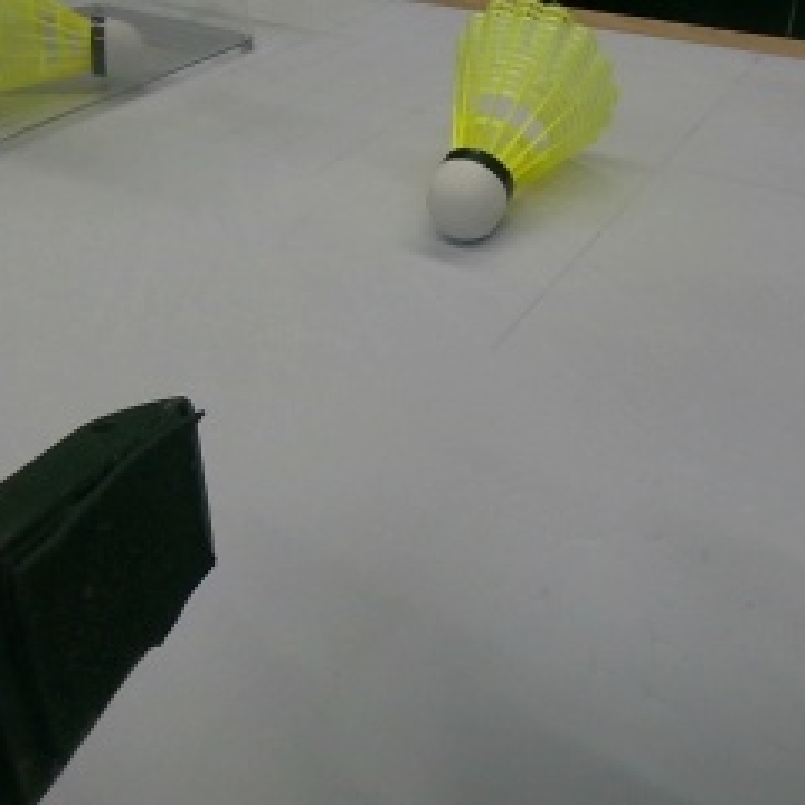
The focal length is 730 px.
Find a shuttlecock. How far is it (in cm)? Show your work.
Pixel: (534, 92)
Edge pixels: (455, 112), (593, 140)
Span in pixels = √((593 − 455)² + (140 − 112)²) = 141 px
Physical span ≈ 5.2 cm
Depth = focal length × physical span ÷ span in pixels = 730 × 5.2 ÷ 141 = 26.9 cm
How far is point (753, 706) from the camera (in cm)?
13.4
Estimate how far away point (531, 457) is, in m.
0.18
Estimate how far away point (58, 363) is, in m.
0.21
